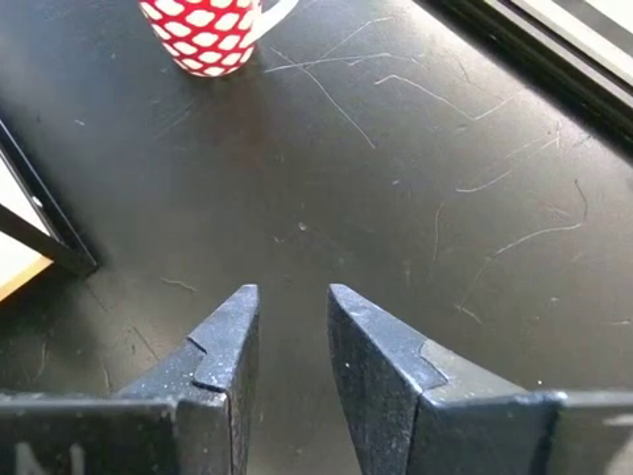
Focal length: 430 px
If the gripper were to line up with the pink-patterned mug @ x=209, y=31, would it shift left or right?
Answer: left
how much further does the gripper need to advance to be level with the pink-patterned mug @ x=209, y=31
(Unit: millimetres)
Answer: 187 mm
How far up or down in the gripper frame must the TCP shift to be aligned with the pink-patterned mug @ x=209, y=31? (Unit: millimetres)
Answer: up: 82 mm
